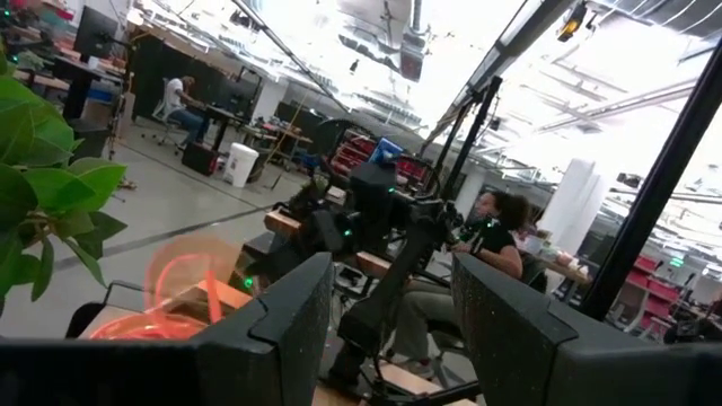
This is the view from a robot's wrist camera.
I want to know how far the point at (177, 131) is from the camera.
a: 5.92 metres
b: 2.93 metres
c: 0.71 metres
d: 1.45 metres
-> a
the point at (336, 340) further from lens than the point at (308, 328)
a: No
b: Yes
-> b
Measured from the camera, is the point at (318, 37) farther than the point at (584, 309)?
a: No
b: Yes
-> b
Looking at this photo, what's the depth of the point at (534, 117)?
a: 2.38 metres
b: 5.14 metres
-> b
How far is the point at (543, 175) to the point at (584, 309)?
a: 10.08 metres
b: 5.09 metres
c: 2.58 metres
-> b
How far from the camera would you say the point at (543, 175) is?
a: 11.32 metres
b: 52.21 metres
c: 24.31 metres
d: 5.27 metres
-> d
